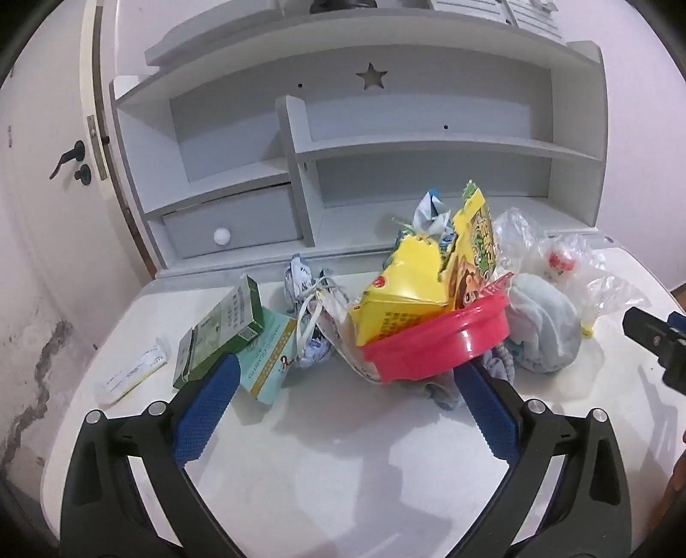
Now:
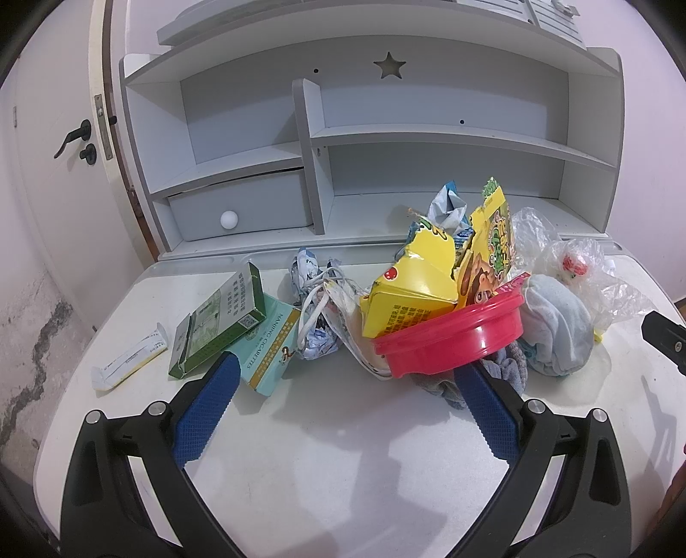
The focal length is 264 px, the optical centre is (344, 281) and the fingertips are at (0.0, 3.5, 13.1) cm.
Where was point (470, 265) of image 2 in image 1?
[456, 268]
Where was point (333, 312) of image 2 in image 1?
[326, 320]
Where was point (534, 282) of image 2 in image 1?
[516, 281]
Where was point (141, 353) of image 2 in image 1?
[142, 367]
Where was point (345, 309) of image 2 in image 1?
[337, 317]
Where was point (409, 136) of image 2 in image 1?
[390, 146]
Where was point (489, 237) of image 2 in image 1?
[472, 239]
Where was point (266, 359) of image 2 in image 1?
[266, 368]
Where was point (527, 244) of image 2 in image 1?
[513, 244]
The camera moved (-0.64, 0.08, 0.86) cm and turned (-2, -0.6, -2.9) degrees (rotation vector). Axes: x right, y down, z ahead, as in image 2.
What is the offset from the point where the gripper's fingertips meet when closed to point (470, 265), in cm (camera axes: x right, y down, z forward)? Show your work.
Match in image 1: (456, 268)
Lens distortion: too large to triangulate
Depth by eye ≈ 13.0 cm
Right of the camera ≈ 6.7 cm
Down from the camera ≈ -0.8 cm
From the fingertips = (right, down, depth) - fingertips = (6.7, -0.8, 13.0) - (0.0, 3.5, 13.1) = (6.7, -4.3, -0.1) cm
Would the fingertips close on that exact spot? no
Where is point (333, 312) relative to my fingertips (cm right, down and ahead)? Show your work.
Match in image 1: (326, 320)
Lens distortion: small
Without the rotation = (326, 320) rotated by (2, 0.6, 2.9) degrees = (327, 310)
Disparity in x = 327 - 333 = -6 px, too small to triangulate
Depth by eye ≈ 15.7 cm
Right of the camera = (x - centre x) * depth / focal length = (333 - 344) * 15.7 / 264 = -0.7 cm
Down from the camera = (y - centre y) * depth / focal length = (312 - 281) * 15.7 / 264 = 1.8 cm
From the fingertips = (right, down, depth) - fingertips = (-0.7, 1.8, 15.7) - (0.0, 3.5, 13.1) = (-0.7, -1.7, 2.6) cm
Would the fingertips close on that exact spot? no
